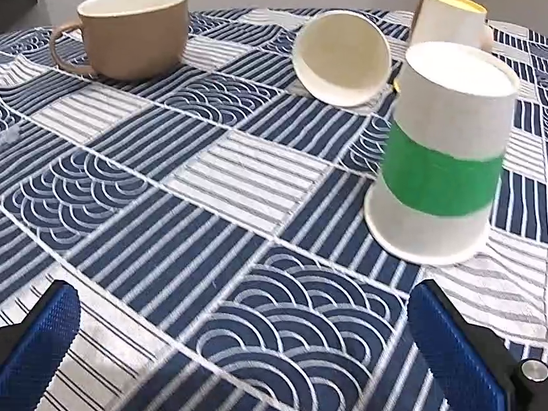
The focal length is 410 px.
Question: Determine the physical width of the white paper cup @ [340, 53].
Answer: 0.08m

Question: Determine whether the green-banded paper cup @ [428, 206] or the beige mug @ [134, 32] is closer to the camera.
Answer: the green-banded paper cup

